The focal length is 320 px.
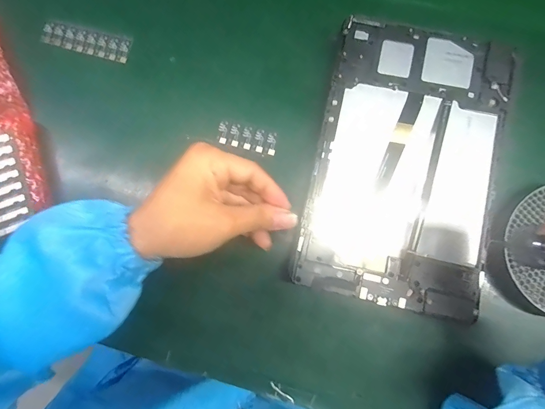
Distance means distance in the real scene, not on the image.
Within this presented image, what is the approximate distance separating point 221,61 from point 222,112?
0.175 ft

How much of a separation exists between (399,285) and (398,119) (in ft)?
0.460

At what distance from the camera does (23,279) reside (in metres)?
0.198

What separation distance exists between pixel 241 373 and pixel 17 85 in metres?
0.350

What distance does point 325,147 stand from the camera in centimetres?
27.8

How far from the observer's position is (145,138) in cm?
31.9

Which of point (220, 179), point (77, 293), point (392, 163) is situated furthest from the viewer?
point (392, 163)

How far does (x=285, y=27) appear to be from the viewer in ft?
1.036

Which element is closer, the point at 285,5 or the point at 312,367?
the point at 312,367

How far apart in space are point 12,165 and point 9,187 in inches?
0.81

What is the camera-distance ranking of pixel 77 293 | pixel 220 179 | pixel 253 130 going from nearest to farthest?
pixel 77 293 < pixel 220 179 < pixel 253 130

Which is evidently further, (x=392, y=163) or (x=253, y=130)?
(x=253, y=130)

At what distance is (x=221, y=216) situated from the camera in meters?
0.216

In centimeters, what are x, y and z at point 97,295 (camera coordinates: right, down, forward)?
(-11.0, 5.7, 20.1)

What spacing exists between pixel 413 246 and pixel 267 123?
0.554 ft

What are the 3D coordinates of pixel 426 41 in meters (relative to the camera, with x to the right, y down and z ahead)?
(0.137, -0.145, 0.285)

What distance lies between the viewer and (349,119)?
0.280m

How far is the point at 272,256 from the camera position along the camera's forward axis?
0.971ft

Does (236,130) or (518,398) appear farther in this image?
(236,130)

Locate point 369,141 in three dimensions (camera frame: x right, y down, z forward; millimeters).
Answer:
(84, -55, 278)

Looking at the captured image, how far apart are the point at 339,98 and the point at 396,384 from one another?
0.818 ft

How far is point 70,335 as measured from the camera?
0.677ft

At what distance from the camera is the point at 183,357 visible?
283mm
